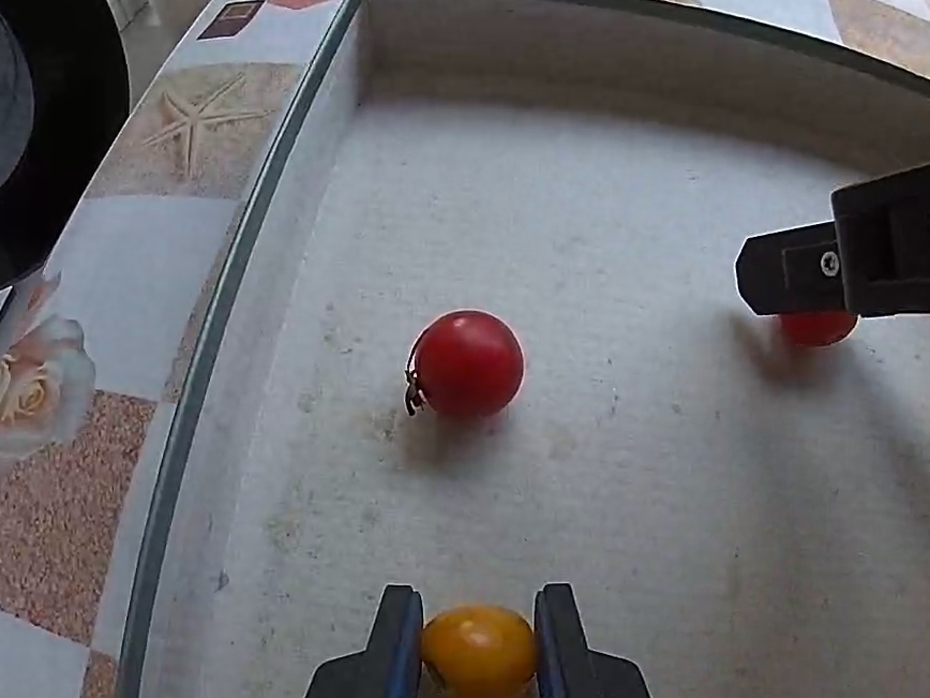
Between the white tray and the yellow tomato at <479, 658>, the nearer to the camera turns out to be the yellow tomato.
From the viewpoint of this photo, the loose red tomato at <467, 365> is 5 inches away.
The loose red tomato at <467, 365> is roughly 1 inch across.
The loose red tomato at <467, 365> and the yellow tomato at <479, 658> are 2 inches apart.
